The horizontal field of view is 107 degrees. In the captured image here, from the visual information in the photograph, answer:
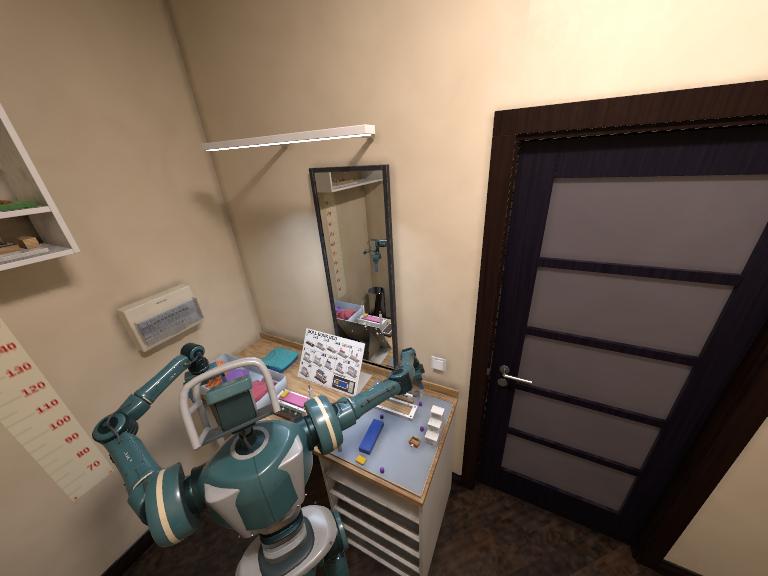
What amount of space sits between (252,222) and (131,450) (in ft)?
4.177

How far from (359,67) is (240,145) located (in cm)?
55.4

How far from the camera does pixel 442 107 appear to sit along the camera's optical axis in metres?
1.040

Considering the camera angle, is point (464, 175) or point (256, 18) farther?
point (256, 18)

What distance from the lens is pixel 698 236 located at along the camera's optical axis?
3.039ft

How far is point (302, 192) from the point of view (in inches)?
58.33

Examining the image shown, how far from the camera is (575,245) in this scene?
42.95 inches

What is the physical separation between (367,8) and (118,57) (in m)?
1.142

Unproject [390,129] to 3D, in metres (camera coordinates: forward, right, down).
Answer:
(1.154, 0.026, -0.643)

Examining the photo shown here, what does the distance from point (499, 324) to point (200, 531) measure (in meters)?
2.134

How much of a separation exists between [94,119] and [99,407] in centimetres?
131.7

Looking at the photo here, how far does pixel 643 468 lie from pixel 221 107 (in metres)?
2.722

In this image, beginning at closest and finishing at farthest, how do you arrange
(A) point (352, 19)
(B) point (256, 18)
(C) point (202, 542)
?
(A) point (352, 19)
(B) point (256, 18)
(C) point (202, 542)

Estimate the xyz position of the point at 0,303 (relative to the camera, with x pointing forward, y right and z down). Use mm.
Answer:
(1069, -1440, 58)

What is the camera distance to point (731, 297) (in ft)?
3.089

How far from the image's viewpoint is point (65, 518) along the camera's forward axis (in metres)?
1.324

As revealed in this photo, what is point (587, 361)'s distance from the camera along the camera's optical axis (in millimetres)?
1250

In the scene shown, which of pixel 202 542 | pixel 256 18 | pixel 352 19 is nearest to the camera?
pixel 352 19

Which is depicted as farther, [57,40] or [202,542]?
[202,542]

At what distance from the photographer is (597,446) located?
139.7cm

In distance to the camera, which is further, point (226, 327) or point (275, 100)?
point (226, 327)

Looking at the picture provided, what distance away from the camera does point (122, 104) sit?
129.4cm

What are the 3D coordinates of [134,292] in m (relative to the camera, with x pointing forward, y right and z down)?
(1.436, -1.259, 0.023)
